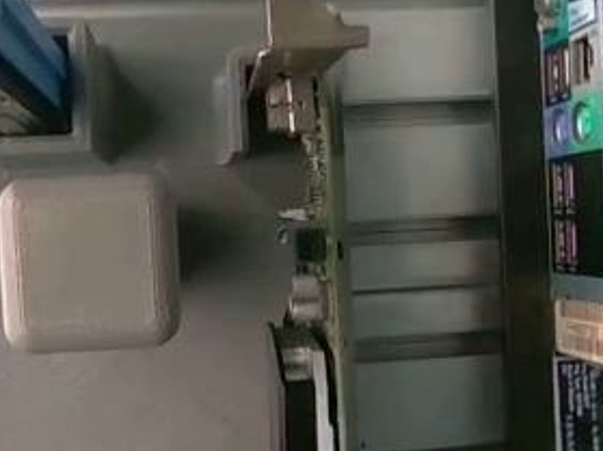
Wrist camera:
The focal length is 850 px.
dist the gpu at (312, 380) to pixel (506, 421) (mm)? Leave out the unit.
110
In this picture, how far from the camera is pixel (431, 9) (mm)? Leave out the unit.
294
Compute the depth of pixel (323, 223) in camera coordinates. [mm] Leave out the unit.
208
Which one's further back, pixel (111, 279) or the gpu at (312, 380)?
gpu at (312, 380)
